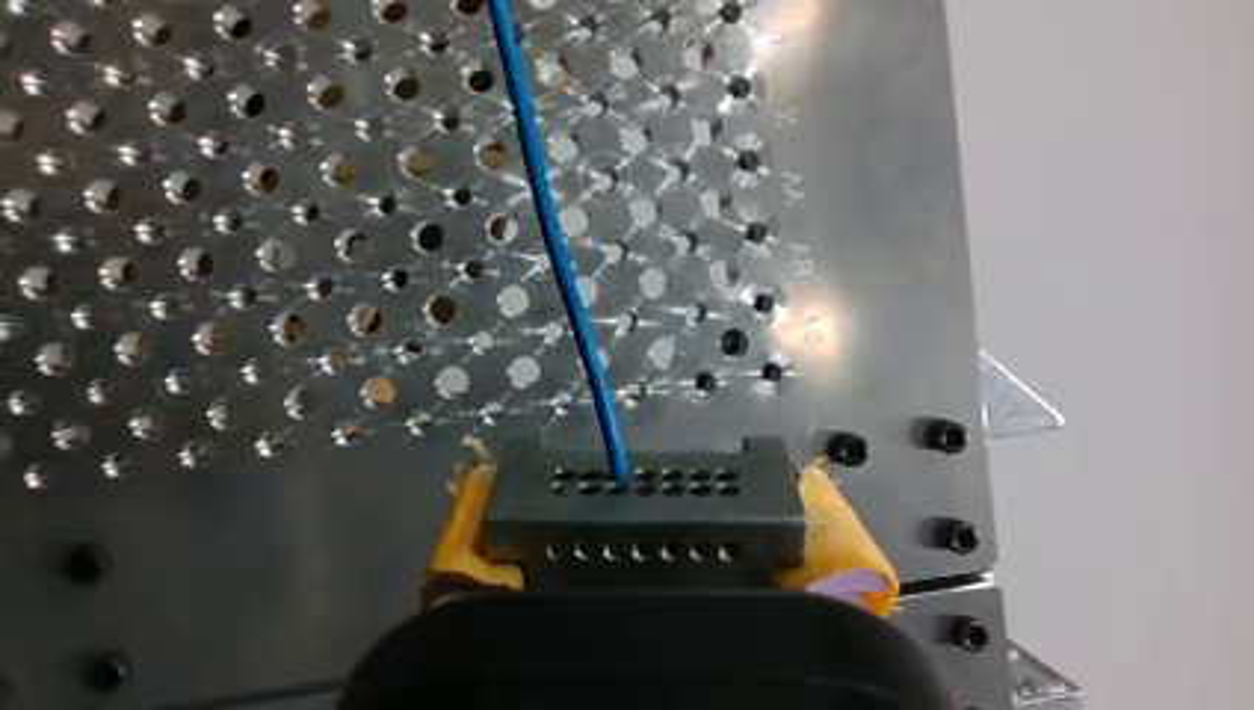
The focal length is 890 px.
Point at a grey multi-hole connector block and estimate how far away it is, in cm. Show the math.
Location: (699, 525)
Opposite edges: (486, 513), (802, 513)
Size in the image = 802 - 486 = 316 px
Physical size ≈ 4.0 cm
Depth = focal length × physical size / size in the image = 890 × 4.0 / 316 = 11.3 cm
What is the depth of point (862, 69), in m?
0.250
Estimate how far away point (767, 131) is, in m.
0.249
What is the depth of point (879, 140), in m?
0.253
